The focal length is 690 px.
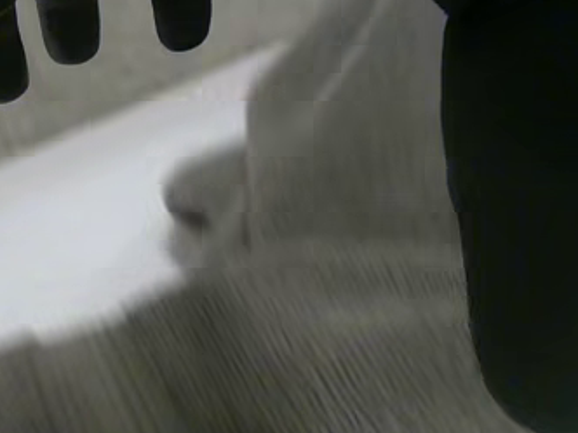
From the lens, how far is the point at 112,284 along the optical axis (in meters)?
0.415

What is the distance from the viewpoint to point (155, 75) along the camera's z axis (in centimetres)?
79.5

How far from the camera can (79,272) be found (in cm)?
43.1

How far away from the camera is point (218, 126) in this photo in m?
0.625

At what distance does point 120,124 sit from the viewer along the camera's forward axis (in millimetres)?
716

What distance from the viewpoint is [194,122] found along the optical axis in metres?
0.653

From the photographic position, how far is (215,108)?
26.92 inches
